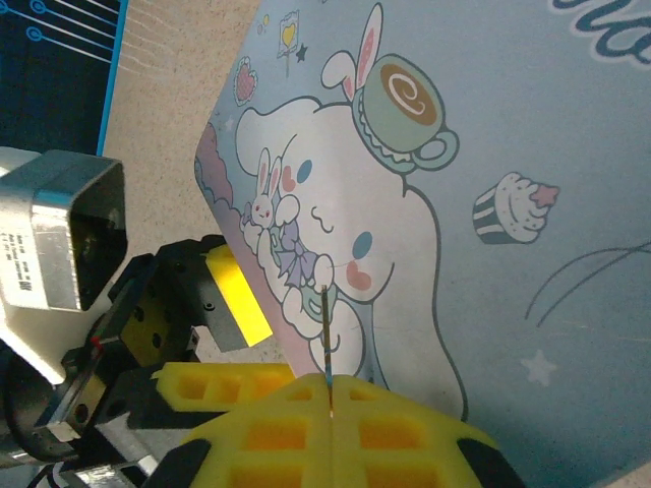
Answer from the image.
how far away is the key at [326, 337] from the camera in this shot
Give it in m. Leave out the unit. 0.107
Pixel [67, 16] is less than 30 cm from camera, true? No
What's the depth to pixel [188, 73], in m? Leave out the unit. 0.380
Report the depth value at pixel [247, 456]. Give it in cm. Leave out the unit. 6.0
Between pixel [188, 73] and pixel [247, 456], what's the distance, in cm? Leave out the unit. 39.6
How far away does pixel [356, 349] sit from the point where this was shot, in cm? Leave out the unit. 10.3
